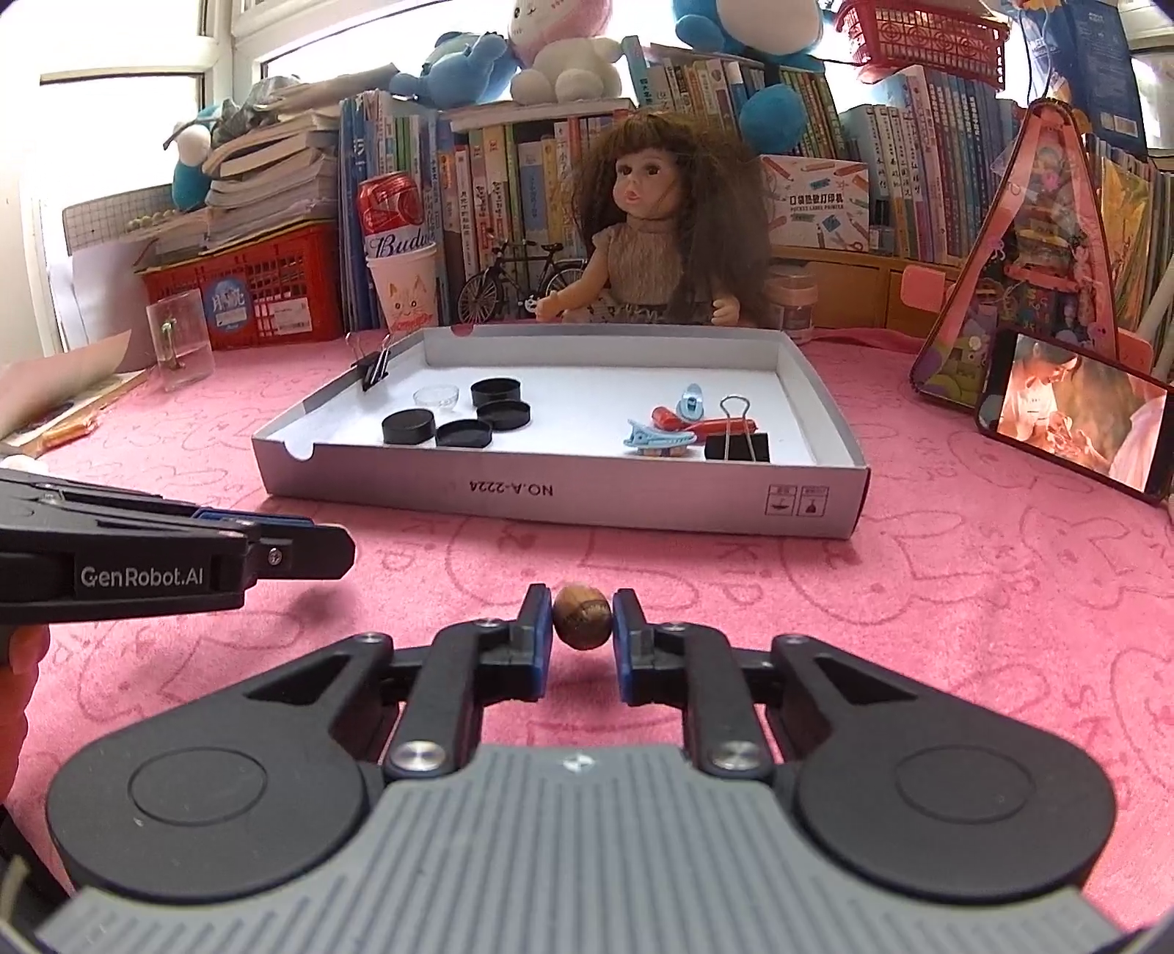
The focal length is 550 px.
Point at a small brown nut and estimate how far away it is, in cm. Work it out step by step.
Pixel: (580, 607)
Endpoints: (582, 584), (582, 650)
Span in pixels = 650 - 584 = 66 px
Real span ~ 1.7 cm
Depth = focal length * real span / span in pixels = 550 * 1.7 / 66 = 14.2 cm
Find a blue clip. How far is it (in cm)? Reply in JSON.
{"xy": [687, 409], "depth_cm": 32.3}
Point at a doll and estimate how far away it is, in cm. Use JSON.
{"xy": [670, 194], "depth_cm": 42.0}
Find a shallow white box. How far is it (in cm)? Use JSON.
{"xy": [569, 468], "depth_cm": 22.3}
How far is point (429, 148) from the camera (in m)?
0.533
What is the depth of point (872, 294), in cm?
48.8
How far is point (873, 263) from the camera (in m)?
0.475
